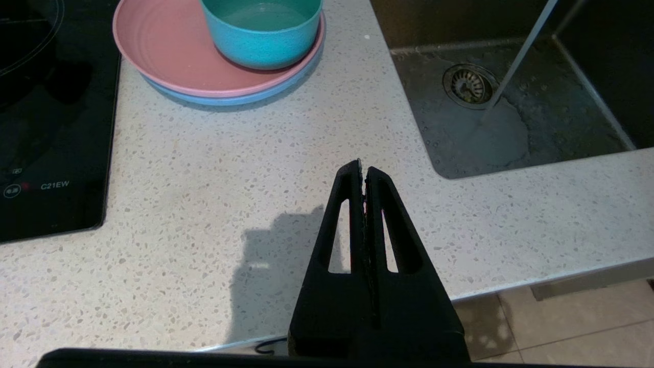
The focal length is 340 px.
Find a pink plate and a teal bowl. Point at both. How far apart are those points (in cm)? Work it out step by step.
Pink plate: at (162, 37), depth ~ 34.1 cm
Teal bowl: at (276, 21), depth ~ 35.8 cm
Gap in the image plane ~ 11.6 cm
Depth gap = 35.8 - 34.1 = 1.7 cm
Straight-line distance = sqrt(gap in the image plane**2 + depth gap**2) = sqrt(11.6**2 + 1.7**2) = 11.7 cm
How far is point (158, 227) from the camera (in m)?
0.275
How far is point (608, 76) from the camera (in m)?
0.597
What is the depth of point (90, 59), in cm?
34.2
